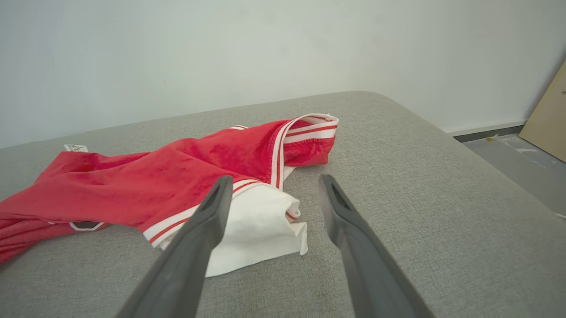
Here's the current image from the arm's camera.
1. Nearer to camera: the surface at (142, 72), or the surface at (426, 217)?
the surface at (426, 217)
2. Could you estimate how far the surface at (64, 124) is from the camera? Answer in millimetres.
around 556 millimeters
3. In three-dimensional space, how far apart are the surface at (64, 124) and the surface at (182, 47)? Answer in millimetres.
around 388 millimeters
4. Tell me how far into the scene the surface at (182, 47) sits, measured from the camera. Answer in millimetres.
around 509 millimeters
